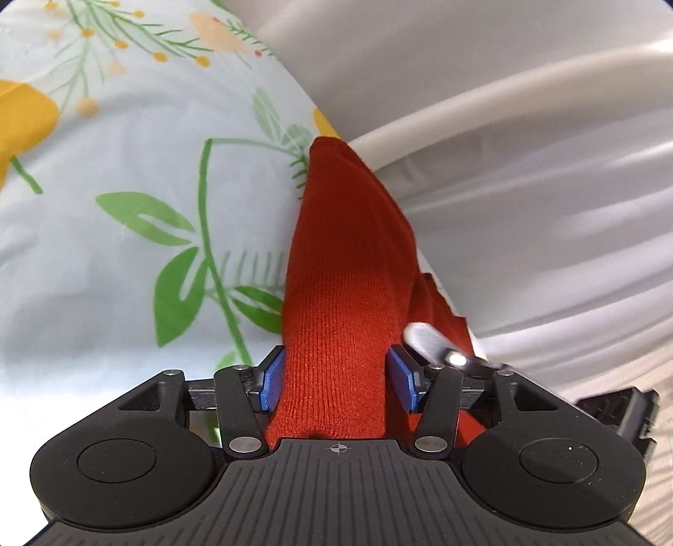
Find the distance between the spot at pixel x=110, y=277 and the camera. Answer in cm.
10.5 cm
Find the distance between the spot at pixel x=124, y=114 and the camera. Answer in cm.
12.6 cm
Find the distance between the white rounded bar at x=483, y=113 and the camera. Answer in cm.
27.7 cm
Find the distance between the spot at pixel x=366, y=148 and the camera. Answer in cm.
34.5 cm
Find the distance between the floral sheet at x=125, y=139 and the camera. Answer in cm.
12.5 cm
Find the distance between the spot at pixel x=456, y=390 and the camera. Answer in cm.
8.2 cm
